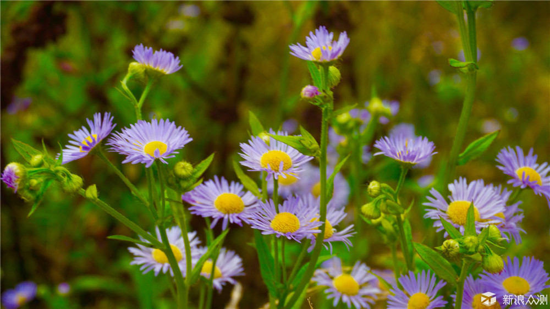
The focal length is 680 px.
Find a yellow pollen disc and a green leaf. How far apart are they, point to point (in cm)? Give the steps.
Yellow pollen disc: at (461, 211), depth ≈ 19.4 cm
Green leaf: at (265, 263), depth ≈ 19.2 cm
Offset in the image plane ≈ 5.7 cm
Depth offset = 19.4 − 19.2 = 0.2 cm
Total distance = √(offset in the image plane² + depth offset²) = √(5.7² + 0.2²) = 5.7 cm
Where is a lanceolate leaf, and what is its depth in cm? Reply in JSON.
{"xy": [436, 263], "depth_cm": 18.0}
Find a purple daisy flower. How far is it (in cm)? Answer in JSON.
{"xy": [149, 141], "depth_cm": 18.4}
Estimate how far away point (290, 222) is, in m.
0.18
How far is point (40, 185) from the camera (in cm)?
17.3
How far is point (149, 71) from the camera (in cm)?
20.0
